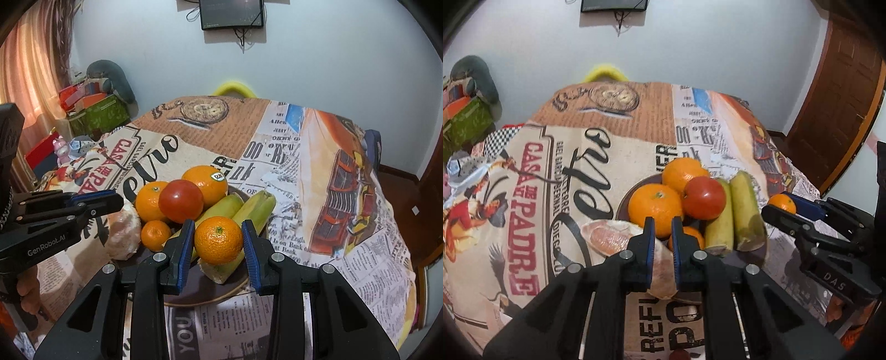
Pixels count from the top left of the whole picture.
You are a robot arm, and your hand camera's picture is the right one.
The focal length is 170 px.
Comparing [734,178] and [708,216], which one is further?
[734,178]

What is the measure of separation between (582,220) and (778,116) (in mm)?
2133

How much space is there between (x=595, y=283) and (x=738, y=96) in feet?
5.317

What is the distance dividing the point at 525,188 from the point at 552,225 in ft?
0.231

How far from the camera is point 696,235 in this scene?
0.533 feet

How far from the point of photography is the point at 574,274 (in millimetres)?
61

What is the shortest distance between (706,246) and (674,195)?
2.56 inches

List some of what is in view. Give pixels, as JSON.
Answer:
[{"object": "wooden door", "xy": [845, 97]}]

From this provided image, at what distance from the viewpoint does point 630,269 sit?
72mm

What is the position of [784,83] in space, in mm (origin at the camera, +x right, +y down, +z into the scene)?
(1233, -987, 1233)

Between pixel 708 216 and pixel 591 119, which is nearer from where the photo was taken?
pixel 708 216

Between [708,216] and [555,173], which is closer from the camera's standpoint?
[708,216]

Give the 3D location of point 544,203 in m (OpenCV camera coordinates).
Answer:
(-0.162, 0.035, 0.185)

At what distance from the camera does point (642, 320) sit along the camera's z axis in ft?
0.397

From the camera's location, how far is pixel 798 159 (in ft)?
5.140

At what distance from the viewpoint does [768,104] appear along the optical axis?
141.8 cm

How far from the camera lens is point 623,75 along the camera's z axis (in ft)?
3.183

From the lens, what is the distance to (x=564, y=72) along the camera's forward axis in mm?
814
